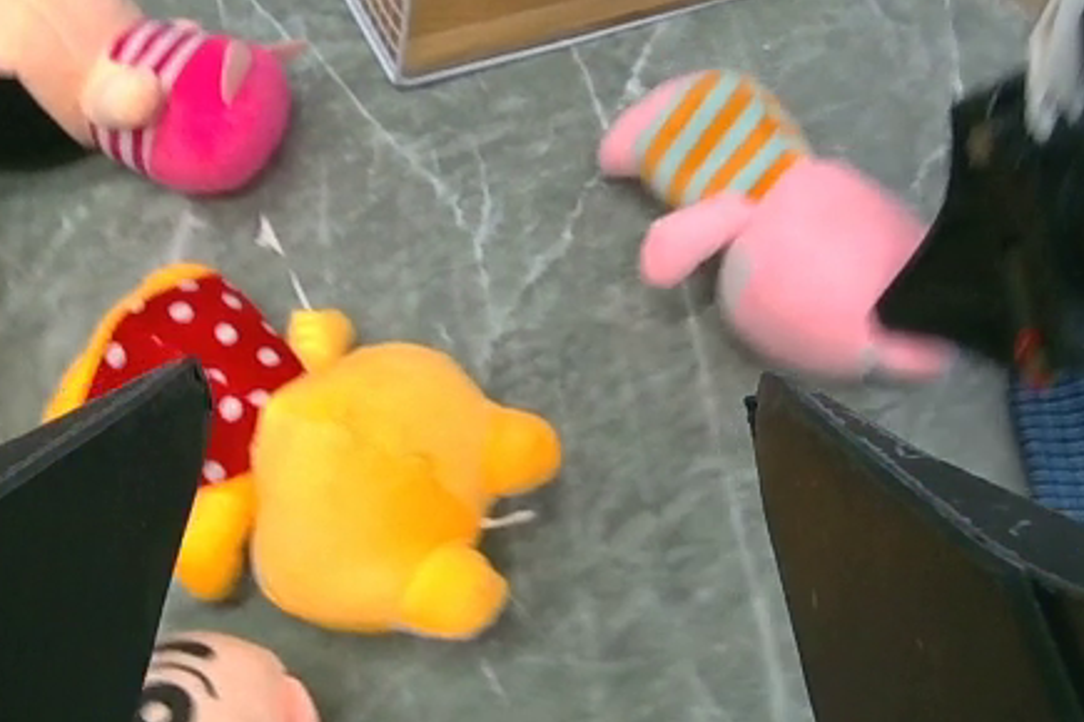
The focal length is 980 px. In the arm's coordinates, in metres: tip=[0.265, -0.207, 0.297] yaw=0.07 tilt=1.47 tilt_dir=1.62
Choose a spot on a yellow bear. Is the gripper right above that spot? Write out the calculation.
Yellow bear: pixel (385, 454)
Spot straight below the gripper: (354, 711)
Offset right in the picture ≈ -0.002 m
Offset up in the picture ≈ 0.071 m
Picture right, in the arm's axes = (cos(yaw), sin(yaw)) = (cos(0.07), sin(0.07)) = (0.998, 0.070)
Picture up, in the arm's axes = (-sin(yaw), cos(yaw)) = (-0.070, 0.998)
Move = offset right × picture right + offset up × picture up = -0.002 × (0.998, 0.070) + 0.071 × (-0.070, 0.998) = (-0.007, 0.071) m
Target = tip + move = (0.265, -0.207) + (-0.007, 0.071) = (0.258, -0.136) m
Distance to move = √((-0.007)² + 0.071²) = 0.071 m
Lined up (within 0.02 m)? 0.071 ≥ 0.02, so no
